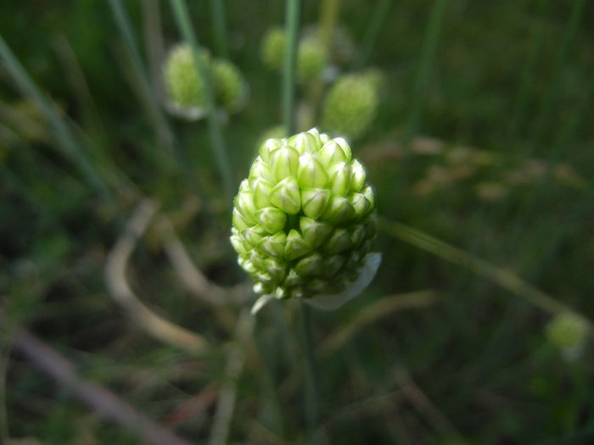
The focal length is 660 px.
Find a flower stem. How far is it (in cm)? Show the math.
Location: (310, 375)
Opposite edges: (305, 303), (313, 444)
Size in the image = sqrt((313 - 305)**2 + (444 - 303)**2) = 141 px
True size ~ 2.3 cm
Distance = focal length * true size / size in the image = 660 * 2.3 / 141 = 10.8 cm
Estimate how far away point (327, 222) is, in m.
0.08
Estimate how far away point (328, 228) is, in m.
0.08
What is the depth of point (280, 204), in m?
0.08
